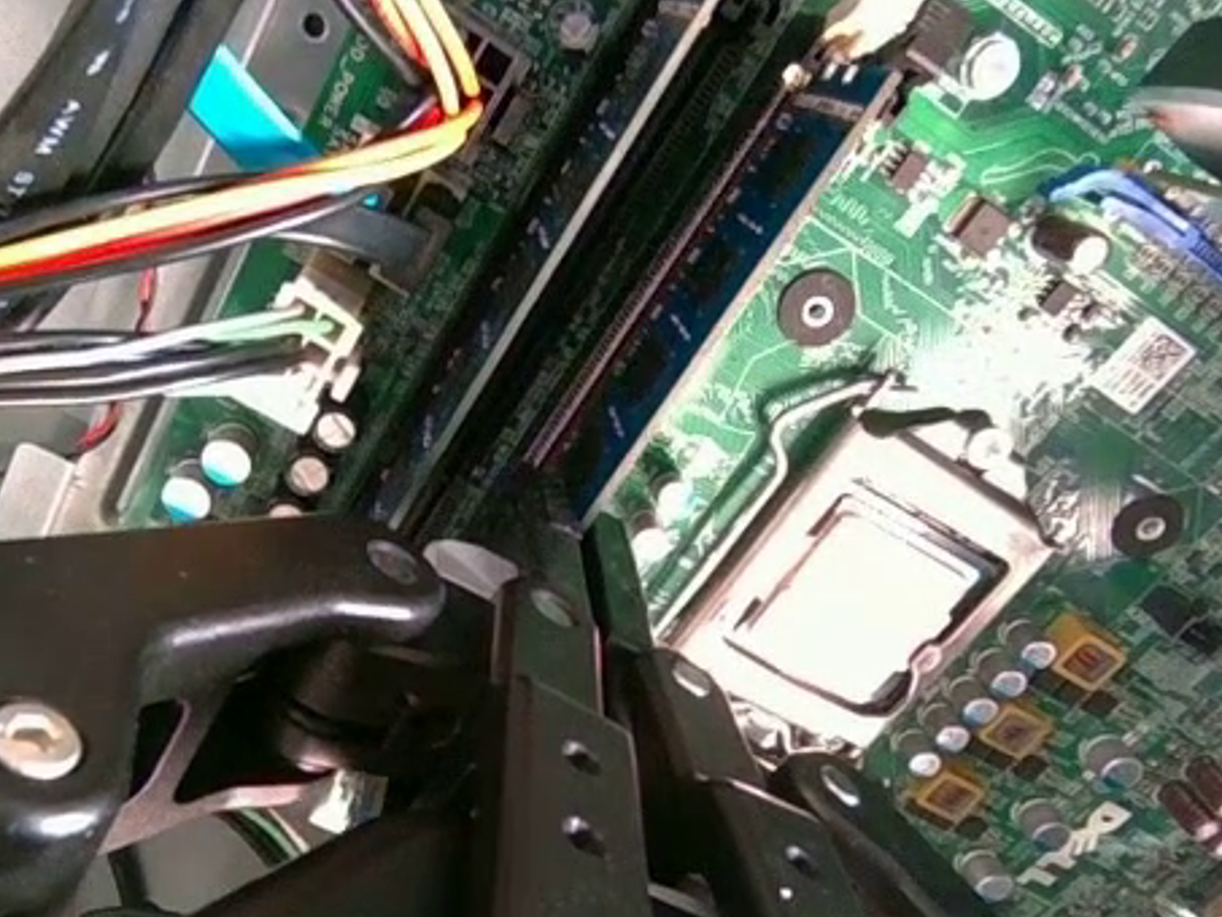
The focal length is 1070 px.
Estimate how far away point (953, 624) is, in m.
0.189
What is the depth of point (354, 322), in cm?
14.4
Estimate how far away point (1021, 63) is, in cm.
14.6
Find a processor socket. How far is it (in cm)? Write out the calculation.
Position in the image: (842, 597)
Edges: (751, 700), (961, 467)
Size in the image = √((961 − 751)² + (700 − 467)²) = 314 px
Real size ≈ 5.4 cm
Depth = focal length × real size / size in the image = 1070 × 5.4 / 314 = 18.4 cm
